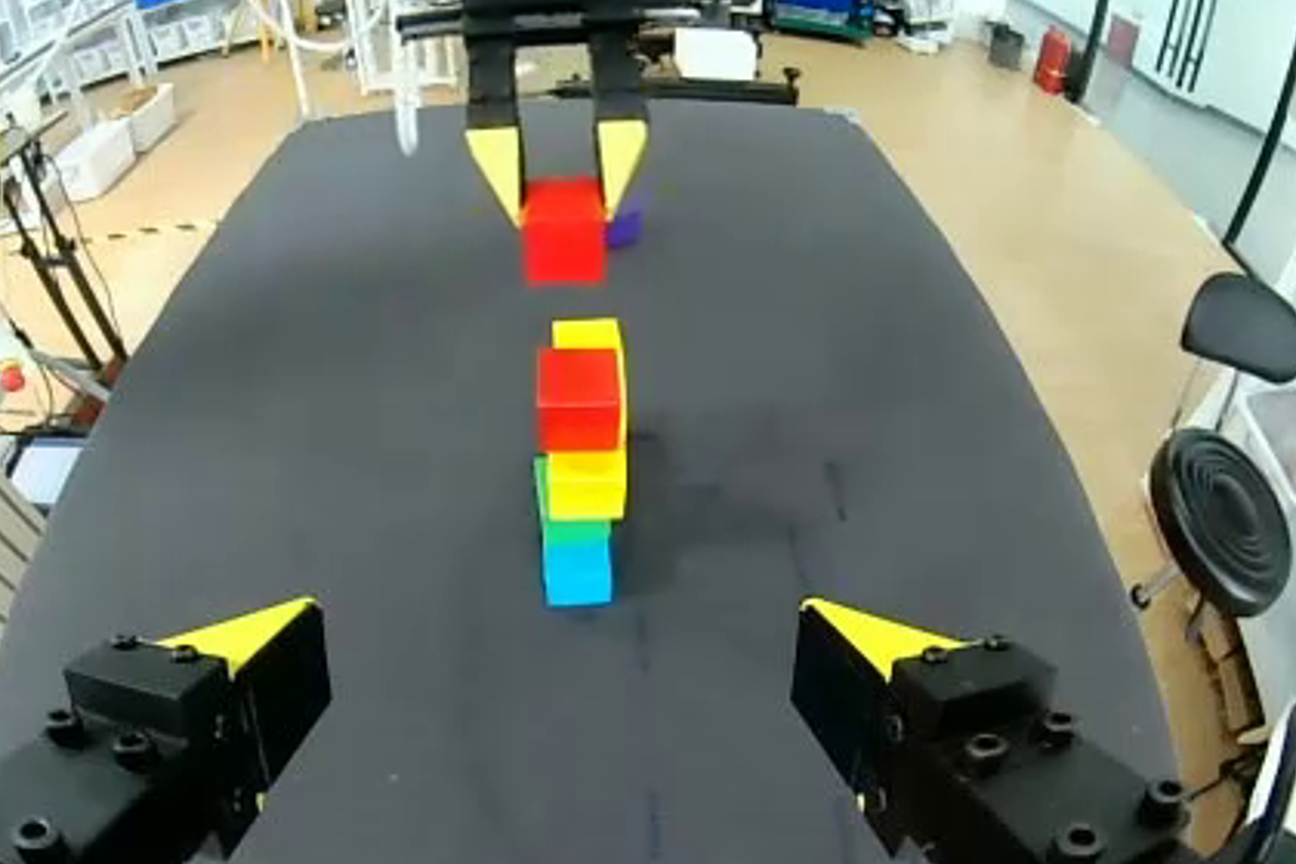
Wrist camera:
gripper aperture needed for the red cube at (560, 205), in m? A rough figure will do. Probably around 0.03 meters.
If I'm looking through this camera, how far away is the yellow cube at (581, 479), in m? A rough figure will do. The camera is 0.25 meters from the yellow cube at (581, 479).
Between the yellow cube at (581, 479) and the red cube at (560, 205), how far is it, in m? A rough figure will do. ~0.11 meters
